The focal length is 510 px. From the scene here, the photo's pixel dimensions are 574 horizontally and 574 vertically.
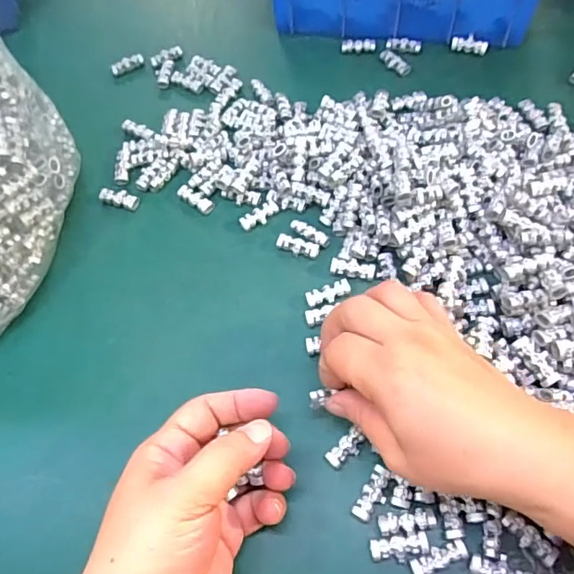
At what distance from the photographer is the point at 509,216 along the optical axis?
1.085ft

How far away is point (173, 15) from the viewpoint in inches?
19.45

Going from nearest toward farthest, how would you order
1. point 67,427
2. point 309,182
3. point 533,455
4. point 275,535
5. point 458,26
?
point 533,455
point 275,535
point 67,427
point 309,182
point 458,26

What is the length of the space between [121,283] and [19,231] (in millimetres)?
72

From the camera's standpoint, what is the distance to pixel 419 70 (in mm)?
441

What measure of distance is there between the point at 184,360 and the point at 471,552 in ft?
0.651

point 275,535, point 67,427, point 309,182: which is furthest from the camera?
point 309,182

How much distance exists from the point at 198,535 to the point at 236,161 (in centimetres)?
27.2

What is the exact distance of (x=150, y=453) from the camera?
0.800 ft

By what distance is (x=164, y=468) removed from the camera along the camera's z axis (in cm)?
23.6

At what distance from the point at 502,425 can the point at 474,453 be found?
0.058 feet

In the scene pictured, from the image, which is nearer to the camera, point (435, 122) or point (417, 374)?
point (417, 374)

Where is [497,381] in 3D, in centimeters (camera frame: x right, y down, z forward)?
(9.8, 4.4, 23.7)

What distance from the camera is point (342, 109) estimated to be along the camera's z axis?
1.317 feet

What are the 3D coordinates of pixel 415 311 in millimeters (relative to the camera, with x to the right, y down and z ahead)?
(67, 12, 263)

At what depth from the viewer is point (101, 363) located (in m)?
0.329

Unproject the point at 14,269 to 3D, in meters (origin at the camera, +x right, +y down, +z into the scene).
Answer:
(-0.175, -0.011, 0.326)

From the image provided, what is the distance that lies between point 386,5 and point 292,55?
8.9 centimetres

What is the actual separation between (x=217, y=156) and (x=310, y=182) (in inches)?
3.07

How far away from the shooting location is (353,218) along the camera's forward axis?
352 millimetres

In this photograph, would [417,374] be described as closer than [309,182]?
Yes

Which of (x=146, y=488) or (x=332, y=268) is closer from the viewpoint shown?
(x=146, y=488)

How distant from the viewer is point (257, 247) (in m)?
0.365
